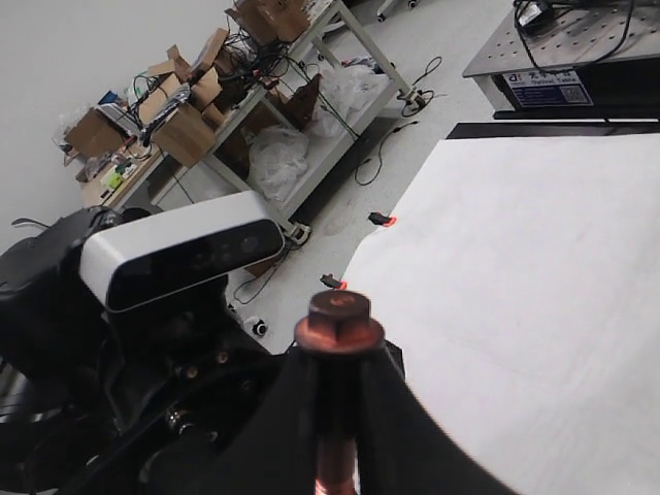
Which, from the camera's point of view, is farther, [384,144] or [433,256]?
[384,144]

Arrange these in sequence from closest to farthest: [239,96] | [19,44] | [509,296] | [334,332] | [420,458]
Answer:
1. [420,458]
2. [334,332]
3. [509,296]
4. [239,96]
5. [19,44]

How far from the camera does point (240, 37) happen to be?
80.55 inches

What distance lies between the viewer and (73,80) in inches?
119.58

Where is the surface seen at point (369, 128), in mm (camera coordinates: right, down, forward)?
(144, -425, 2230)

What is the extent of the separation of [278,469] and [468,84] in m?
1.962

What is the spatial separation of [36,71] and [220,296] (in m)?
3.353

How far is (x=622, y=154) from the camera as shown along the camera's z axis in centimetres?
51.4

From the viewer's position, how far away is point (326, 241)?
6.280 ft

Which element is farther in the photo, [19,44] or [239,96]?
[19,44]

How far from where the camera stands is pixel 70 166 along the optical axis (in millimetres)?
3162

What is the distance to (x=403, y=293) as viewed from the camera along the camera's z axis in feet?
1.988

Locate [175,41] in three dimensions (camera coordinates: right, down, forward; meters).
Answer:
(-1.004, -1.141, 3.174)

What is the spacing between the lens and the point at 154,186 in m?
2.279

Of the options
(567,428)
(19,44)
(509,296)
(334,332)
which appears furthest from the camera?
(19,44)

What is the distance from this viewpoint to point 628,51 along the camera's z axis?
0.528 meters

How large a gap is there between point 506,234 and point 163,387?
0.465 metres

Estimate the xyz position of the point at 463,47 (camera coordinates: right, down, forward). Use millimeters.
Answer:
(518, -725, 2085)

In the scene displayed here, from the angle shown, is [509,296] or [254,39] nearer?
[509,296]

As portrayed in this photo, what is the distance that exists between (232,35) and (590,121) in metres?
1.954

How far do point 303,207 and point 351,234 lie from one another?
1.445 feet

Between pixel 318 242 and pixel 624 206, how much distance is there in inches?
59.64

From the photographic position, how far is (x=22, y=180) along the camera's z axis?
10.122 feet
